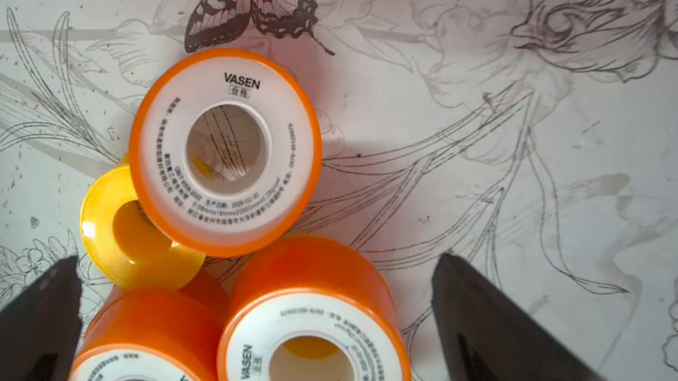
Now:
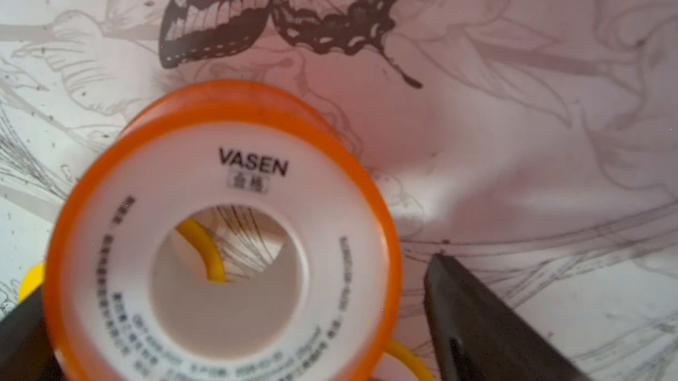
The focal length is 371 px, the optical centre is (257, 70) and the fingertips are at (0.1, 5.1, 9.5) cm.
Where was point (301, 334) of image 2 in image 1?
[268, 181]
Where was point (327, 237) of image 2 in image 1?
[281, 123]
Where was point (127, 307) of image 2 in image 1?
[172, 162]
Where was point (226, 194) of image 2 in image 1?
[227, 98]
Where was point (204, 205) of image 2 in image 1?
[215, 104]
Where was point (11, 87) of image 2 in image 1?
[81, 72]
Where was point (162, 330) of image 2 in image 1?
[191, 176]
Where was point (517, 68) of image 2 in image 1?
[381, 41]
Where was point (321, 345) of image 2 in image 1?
[280, 189]
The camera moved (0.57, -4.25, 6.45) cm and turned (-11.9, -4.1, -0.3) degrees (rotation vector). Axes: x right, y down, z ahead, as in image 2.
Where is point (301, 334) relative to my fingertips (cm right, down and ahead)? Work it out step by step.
Same point in image 1: (268, 181)
Lens distortion: small
With the camera's turn undone = (268, 181) rotated by (11.9, 4.1, 0.3) degrees = (293, 101)
Shift in y = 101 - 334 = -233 px
Pixels from centre = 101 - 70 = 31 px
Depth = (focal length * move down - pixels from centre * move ahead) / shift = (371 * (-4.25) - 31 * 6.45) / (-233) = (-1576.75 - 199.95) / (-233) = -1776.7 / (-233) = 7.6 cm
Right of the camera: about 0.9 cm
Down from the camera: about 5.1 cm
Offset = (right, down, depth) - fingertips = (0.9, 5.1, 7.6) - (0.1, 5.1, 9.5) = (0.8, 0.0, -1.9) cm
Between the fingers? yes
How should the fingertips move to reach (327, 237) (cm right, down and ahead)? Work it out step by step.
Same point in image 1: (281, 123)
Lens distortion: small
With the camera's turn undone = (281, 123) rotated by (11.9, 4.1, 0.3) degrees = (308, 46)
Shift in y = 46 - 237 = -191 px
Pixels from centre = 46 - 70 = -24 px
Depth = (focal length * move down - pixels from centre * move ahead) / shift = (371 * (-4.25) - (-24) * 6.45) / (-191) = (-1576.75 - (-154.8)) / (-191) = -1421.95 / (-191) = 7.4 cm
Right of the camera: about 1.4 cm
Down from the camera: about 3.1 cm
Offset = (right, down, depth) - fingertips = (1.4, 3.1, 7.4) - (0.1, 5.1, 9.5) = (1.3, -2.0, -2.1) cm
Between the fingers? no
